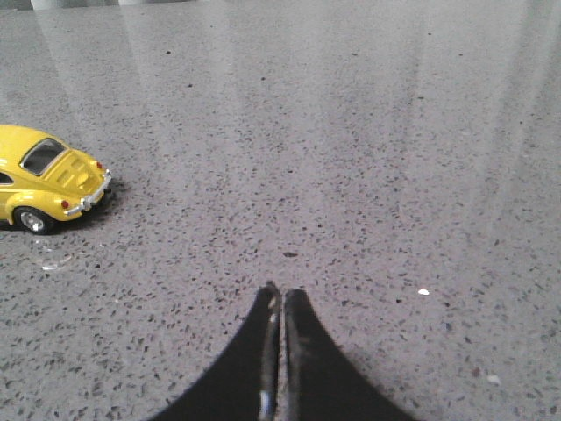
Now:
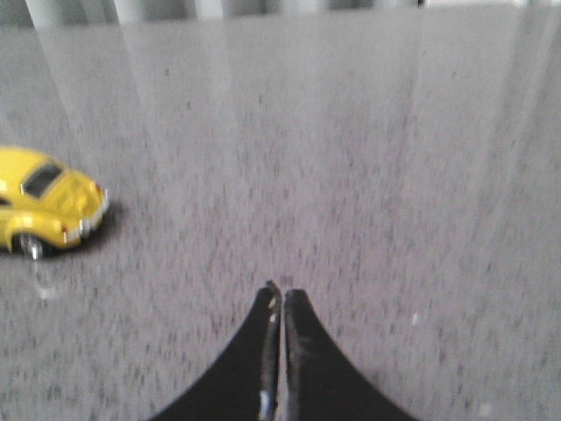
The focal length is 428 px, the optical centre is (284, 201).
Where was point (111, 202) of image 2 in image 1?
[113, 179]
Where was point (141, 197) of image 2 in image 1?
[143, 175]
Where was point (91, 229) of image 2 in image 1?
[92, 205]
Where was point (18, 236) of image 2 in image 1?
[19, 210]
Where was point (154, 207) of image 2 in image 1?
[156, 184]
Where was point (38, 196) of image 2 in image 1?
[38, 174]
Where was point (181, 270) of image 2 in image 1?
[184, 245]
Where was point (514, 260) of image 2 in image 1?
[522, 235]
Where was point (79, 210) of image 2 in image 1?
[80, 187]
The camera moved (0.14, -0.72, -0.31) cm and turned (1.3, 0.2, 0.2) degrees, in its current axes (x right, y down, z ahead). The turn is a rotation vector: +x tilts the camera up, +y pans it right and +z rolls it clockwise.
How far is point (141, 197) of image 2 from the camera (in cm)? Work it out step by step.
In image 1: (143, 175)
Lens distortion: small
Corrected for the turn = (143, 175) rotated by (-1.3, -0.2, -0.2) degrees = (141, 185)
Shift in y = 185 - 197 = -12 px
Pixels from centre = 185 - 201 = -16 px
Depth = (focal length * move down - pixels from centre * move ahead) / shift = (428 * (-0.72) - (-16) * (-0.31)) / (-12) = (-308.16 - 4.96) / (-12) = -313.12 / (-12) = 26.1 cm
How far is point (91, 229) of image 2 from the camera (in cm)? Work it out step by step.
In image 1: (92, 205)
Lens distortion: small
Corrected for the turn = (92, 205) rotated by (-1.3, -0.2, -0.2) degrees = (90, 215)
Shift in y = 215 - 229 = -14 px
Pixels from centre = 215 - 201 = 14 px
Depth = (focal length * move down - pixels from centre * move ahead) / shift = (428 * (-0.72) - 14 * (-0.31)) / (-14) = (-308.16 - (-4.34)) / (-14) = -303.82 / (-14) = 21.7 cm
